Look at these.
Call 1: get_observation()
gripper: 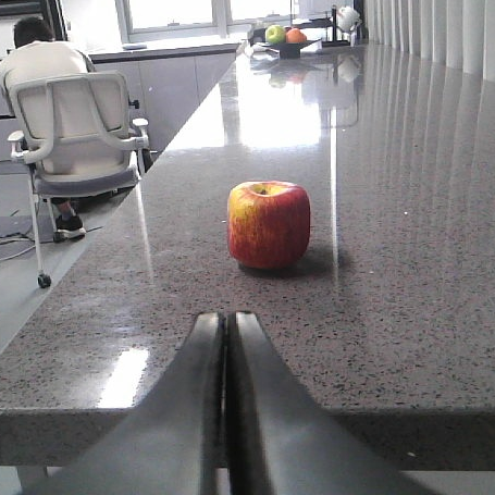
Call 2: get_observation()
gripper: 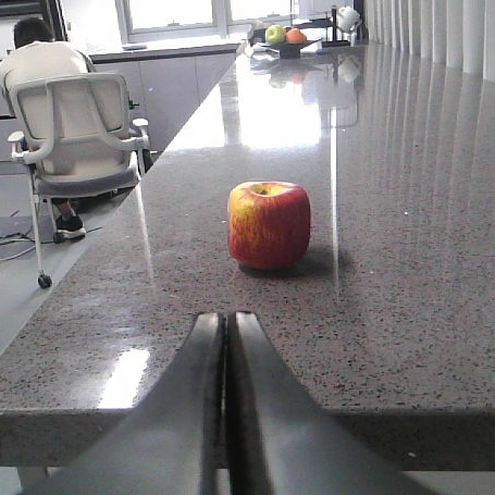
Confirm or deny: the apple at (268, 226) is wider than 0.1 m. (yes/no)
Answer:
No
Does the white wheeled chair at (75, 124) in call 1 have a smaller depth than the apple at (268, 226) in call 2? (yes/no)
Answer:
No
